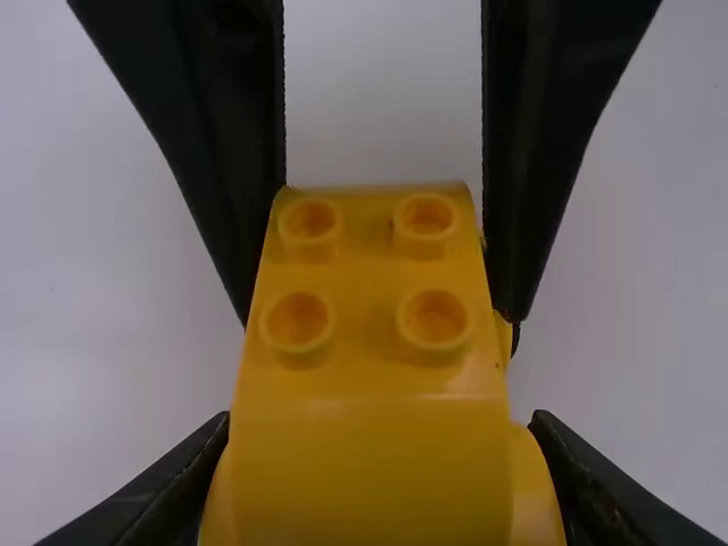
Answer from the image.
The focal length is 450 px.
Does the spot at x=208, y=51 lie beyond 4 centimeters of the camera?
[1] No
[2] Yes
2
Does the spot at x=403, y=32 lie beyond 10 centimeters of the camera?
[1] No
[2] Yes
2
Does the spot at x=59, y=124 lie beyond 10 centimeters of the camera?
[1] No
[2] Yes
2
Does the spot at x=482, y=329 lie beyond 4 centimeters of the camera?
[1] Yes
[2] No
1
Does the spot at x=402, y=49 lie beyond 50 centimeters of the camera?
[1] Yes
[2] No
2
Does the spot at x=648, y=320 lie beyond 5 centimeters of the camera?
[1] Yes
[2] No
1
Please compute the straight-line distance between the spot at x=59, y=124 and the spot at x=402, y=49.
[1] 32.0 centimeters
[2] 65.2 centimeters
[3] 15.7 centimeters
3
